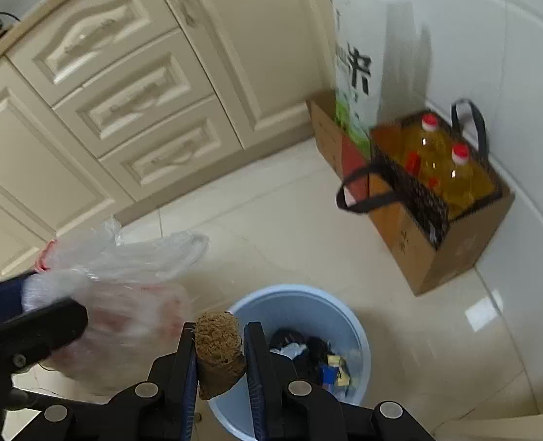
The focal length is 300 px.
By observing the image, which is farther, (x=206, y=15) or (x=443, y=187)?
(x=206, y=15)

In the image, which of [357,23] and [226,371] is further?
[357,23]

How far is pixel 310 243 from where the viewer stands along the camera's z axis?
78.4cm

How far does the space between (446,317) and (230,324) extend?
66.4cm

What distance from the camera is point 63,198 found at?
796 millimetres

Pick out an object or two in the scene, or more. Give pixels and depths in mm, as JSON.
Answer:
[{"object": "pale blue waste bin", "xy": [353, 324], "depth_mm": 381}]

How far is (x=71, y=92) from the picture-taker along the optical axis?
596 millimetres

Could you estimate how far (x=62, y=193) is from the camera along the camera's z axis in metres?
0.785

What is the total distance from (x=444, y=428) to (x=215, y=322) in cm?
64.6

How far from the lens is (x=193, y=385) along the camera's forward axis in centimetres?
8.0

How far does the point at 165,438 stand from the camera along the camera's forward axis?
5.4 centimetres

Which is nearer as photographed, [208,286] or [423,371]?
[423,371]

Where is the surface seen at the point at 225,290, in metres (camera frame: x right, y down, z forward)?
(-0.118, 0.181, 0.759)

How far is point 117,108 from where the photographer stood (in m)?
0.687

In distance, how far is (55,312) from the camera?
3.48 inches

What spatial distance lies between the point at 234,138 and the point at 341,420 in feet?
2.959

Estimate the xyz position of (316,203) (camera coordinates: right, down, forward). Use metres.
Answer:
(0.128, -0.050, 0.855)

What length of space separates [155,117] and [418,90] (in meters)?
0.659
